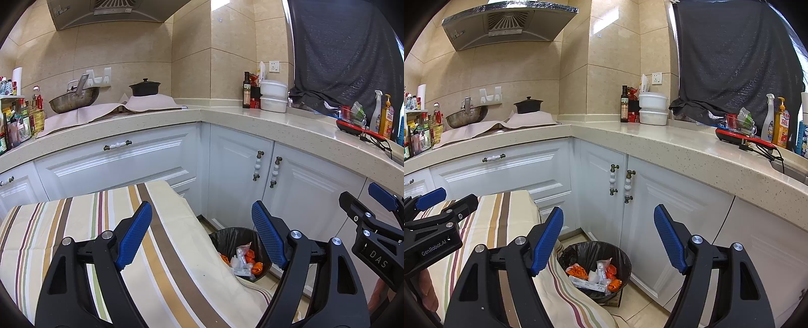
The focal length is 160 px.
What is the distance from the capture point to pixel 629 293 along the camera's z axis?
58.8 cm

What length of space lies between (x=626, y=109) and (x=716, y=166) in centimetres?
74.0

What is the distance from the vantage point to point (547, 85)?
3.552 feet

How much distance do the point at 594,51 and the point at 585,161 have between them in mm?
682

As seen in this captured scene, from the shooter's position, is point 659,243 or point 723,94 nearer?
point 659,243

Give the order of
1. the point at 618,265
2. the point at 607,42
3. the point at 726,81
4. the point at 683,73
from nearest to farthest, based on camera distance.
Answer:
1. the point at 618,265
2. the point at 726,81
3. the point at 607,42
4. the point at 683,73

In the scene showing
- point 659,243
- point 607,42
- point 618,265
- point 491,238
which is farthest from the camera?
point 607,42

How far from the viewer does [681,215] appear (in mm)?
365

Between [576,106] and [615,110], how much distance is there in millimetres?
260

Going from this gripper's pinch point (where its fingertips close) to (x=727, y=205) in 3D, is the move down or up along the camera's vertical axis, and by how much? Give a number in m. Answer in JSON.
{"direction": "down", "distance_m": 0.041}

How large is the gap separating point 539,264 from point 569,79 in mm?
1160

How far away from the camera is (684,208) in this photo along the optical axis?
355mm

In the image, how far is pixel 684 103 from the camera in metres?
0.758

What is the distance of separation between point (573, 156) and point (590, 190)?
212 mm

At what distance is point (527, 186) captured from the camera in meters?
0.715

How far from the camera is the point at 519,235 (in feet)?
1.061

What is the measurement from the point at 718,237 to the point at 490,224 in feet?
2.009

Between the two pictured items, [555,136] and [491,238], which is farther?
[555,136]

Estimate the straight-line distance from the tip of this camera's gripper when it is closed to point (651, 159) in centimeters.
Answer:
28.1

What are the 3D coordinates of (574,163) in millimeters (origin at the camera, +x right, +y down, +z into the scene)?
(-183, -35, 836)

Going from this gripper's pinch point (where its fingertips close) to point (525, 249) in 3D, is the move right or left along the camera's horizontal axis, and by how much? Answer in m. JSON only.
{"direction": "left", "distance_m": 0.048}

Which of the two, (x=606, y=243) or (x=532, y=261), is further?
(x=606, y=243)

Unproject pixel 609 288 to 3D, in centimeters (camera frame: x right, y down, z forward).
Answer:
(0.3, 43.3, 44.6)

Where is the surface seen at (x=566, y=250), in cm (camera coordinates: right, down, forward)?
(-16.7, 32.5, 54.8)

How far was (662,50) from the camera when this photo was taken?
78.7 centimetres

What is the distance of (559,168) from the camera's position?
798mm

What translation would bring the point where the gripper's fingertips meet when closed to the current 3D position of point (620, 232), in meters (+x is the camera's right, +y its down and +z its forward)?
(0.049, 0.233, 0.497)
